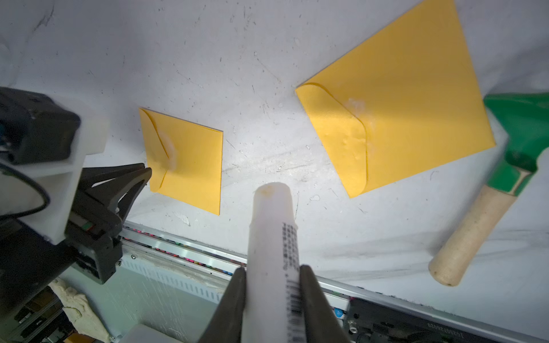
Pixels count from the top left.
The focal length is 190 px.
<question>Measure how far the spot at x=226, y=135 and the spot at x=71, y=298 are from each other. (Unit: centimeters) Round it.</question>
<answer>75 centimeters</answer>
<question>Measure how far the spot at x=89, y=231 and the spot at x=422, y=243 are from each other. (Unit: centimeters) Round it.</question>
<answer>29 centimeters</answer>
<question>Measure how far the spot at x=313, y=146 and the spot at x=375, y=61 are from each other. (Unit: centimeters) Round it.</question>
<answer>8 centimeters</answer>
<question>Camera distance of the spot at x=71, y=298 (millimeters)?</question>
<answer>562 millimeters</answer>
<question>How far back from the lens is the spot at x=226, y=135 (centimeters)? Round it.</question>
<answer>21 centimeters</answer>
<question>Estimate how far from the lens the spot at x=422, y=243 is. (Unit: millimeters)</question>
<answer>189 millimeters</answer>
